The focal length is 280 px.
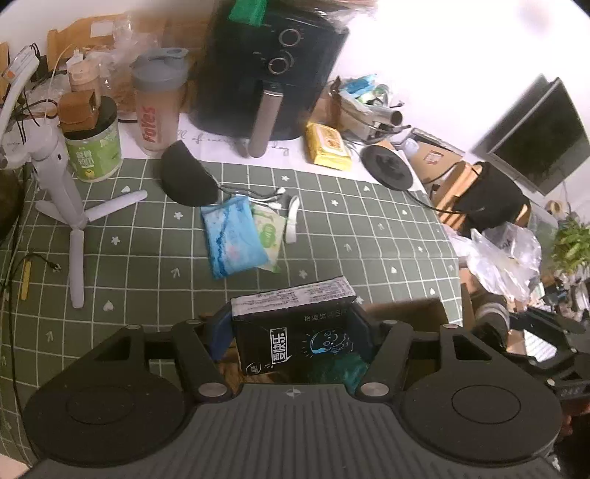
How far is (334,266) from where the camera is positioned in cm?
45.8

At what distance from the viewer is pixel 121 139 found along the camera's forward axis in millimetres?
429

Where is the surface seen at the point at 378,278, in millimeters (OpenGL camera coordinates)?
(156, -59, -477)

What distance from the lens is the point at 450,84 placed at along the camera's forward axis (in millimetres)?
772

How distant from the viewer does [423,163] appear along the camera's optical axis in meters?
1.078

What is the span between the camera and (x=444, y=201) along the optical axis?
67.3 cm

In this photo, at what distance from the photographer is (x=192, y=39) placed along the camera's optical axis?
529 millimetres

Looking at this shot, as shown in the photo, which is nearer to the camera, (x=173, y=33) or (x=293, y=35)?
(x=293, y=35)

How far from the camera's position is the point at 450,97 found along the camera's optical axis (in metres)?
0.824

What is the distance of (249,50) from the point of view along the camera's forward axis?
0.350 meters

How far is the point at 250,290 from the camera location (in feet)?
1.271

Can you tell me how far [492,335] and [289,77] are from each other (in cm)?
46.5

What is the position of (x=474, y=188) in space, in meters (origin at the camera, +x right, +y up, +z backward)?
(0.514, 0.163, -0.639)

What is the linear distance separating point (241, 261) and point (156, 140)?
0.262m

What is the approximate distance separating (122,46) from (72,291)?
531 mm

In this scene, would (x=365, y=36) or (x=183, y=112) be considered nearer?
(x=183, y=112)

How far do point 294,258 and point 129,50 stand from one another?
0.587m

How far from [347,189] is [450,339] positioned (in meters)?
0.512

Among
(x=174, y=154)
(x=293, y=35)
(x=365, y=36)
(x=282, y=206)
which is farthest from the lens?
(x=365, y=36)

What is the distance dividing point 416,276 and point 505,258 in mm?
399

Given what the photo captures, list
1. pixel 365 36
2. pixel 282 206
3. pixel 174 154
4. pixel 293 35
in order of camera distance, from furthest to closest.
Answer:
pixel 365 36
pixel 282 206
pixel 174 154
pixel 293 35

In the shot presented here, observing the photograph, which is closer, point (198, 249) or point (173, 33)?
point (198, 249)

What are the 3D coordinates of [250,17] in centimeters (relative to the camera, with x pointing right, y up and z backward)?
(-5.1, 27.4, -24.2)
